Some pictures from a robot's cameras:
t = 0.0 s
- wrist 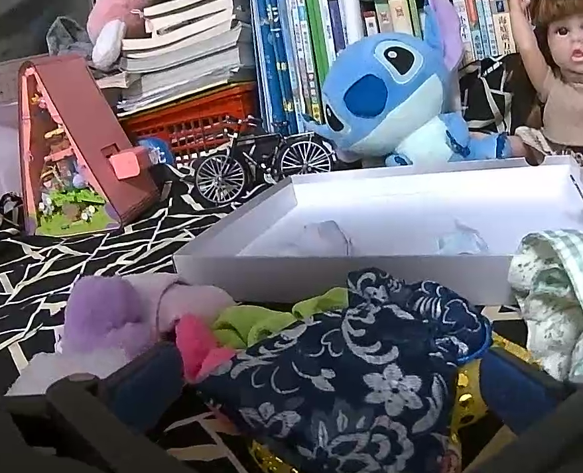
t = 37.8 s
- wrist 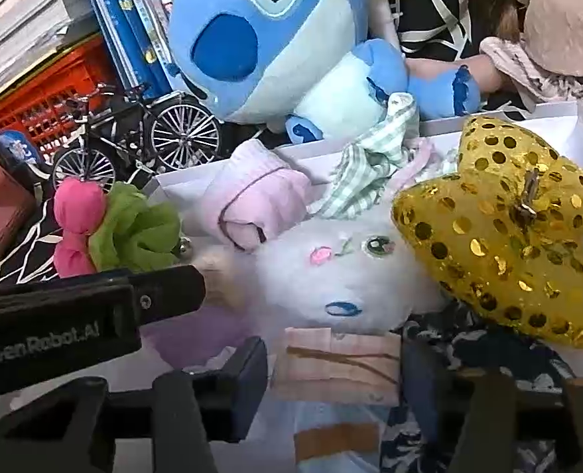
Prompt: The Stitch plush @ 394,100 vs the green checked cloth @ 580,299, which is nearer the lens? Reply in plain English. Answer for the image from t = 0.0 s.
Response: The green checked cloth is closest.

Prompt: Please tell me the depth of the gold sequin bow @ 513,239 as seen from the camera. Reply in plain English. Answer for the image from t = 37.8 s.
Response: Somewhere near 15.2 centimetres.

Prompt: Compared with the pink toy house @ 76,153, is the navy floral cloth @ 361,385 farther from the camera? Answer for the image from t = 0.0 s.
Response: No.

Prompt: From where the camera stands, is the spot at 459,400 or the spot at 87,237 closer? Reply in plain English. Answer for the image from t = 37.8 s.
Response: The spot at 459,400 is in front.

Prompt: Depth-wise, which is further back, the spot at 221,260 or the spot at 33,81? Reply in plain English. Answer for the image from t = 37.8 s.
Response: The spot at 33,81 sits farther back.

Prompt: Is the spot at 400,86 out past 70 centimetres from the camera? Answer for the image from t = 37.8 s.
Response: No.

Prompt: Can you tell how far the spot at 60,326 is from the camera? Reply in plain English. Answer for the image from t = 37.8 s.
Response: Roughly 11.2 centimetres from the viewpoint.

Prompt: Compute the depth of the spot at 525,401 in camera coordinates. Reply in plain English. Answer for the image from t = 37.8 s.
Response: 8.6 centimetres, roughly.

